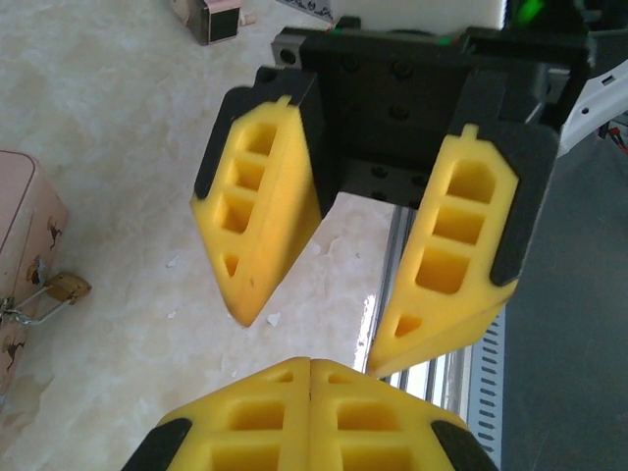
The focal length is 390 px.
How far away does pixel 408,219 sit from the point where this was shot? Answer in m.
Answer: I'd estimate 0.471 m.
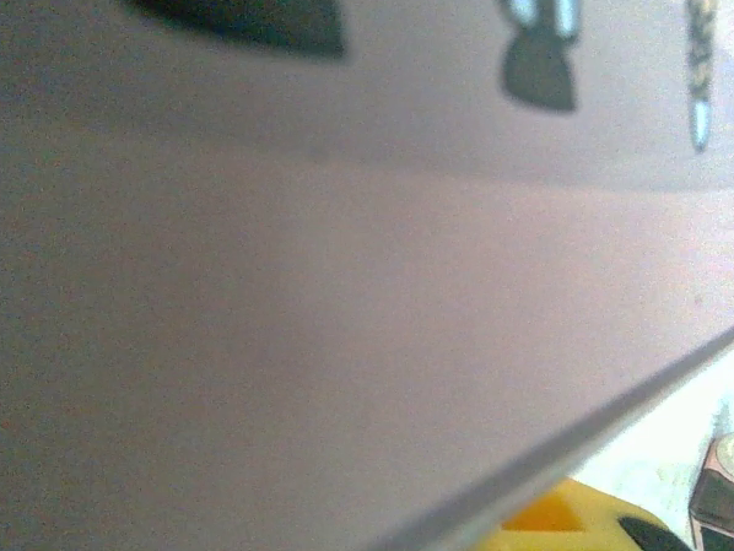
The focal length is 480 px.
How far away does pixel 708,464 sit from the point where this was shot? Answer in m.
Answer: I'd estimate 0.353 m.
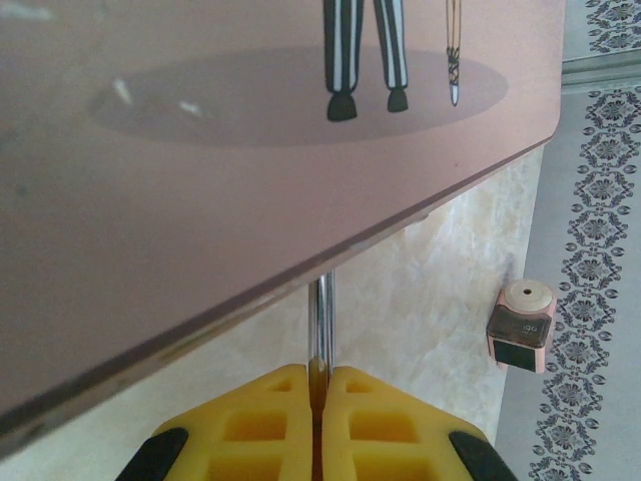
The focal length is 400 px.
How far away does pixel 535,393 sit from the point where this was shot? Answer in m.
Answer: I'd estimate 0.573 m.
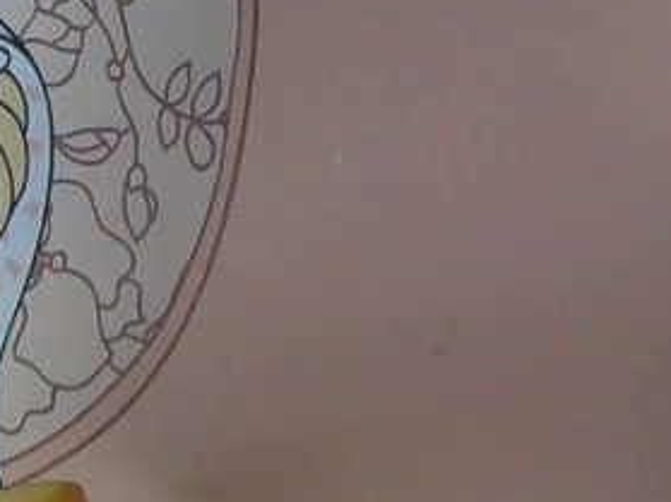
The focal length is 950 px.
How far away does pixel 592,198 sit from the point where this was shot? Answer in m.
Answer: I'd estimate 0.084 m.
